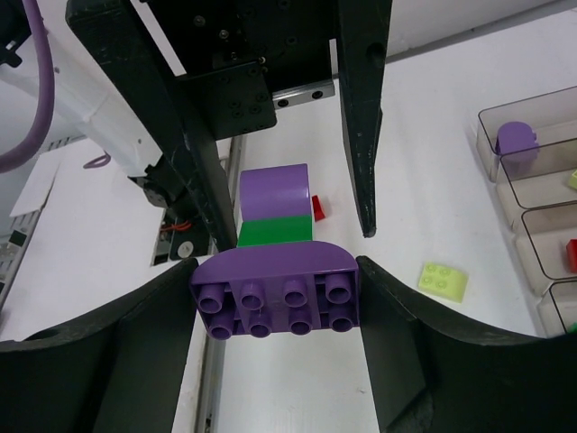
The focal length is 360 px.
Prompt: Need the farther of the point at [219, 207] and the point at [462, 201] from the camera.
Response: The point at [462, 201]

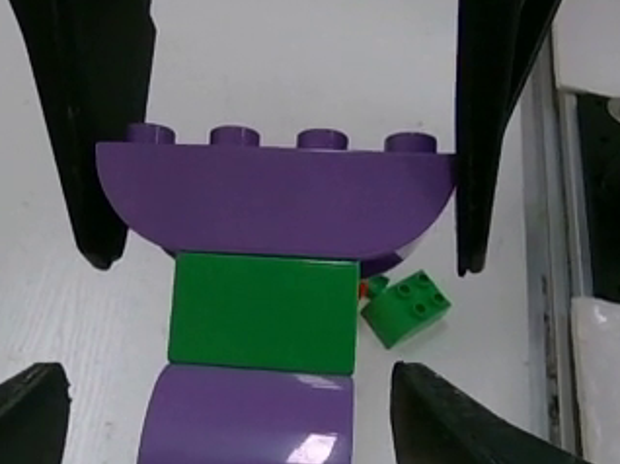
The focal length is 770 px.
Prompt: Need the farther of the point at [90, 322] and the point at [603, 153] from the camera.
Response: The point at [603, 153]

